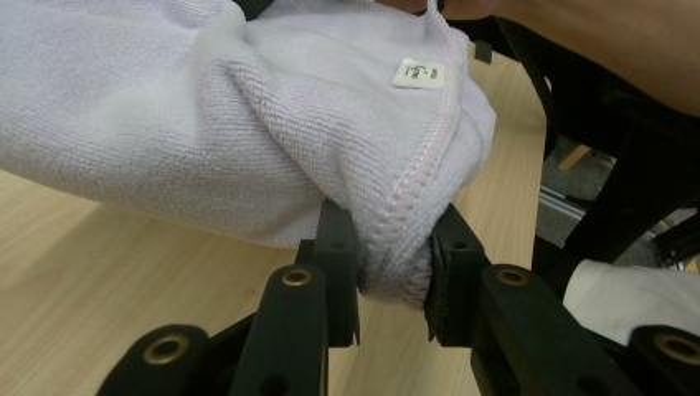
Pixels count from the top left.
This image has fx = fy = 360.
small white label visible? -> yes
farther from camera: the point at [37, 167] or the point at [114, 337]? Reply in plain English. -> the point at [114, 337]
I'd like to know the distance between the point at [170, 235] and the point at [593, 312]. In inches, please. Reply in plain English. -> Just about 12.5 inches.
